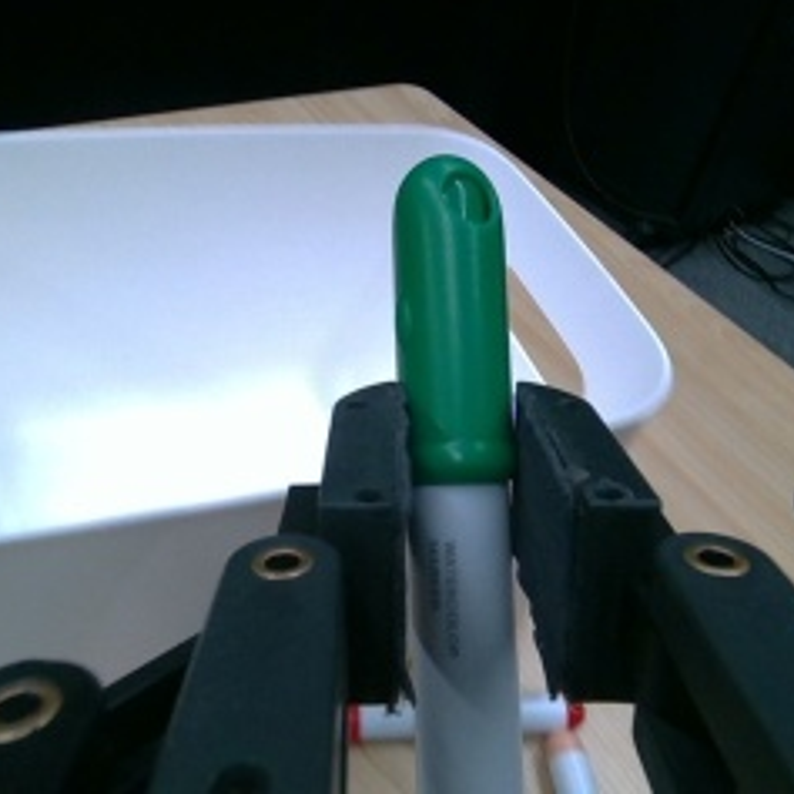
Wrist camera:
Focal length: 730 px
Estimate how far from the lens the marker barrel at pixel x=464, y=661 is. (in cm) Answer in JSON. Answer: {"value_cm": 9.4}
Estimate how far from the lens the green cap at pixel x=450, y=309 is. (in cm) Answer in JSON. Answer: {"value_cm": 10.1}
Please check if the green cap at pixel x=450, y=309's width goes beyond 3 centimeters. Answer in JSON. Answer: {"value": false}
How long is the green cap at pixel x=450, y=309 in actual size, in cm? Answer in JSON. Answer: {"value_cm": 4.8}
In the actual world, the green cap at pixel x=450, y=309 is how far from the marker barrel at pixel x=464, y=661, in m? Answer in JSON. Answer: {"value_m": 0.047}
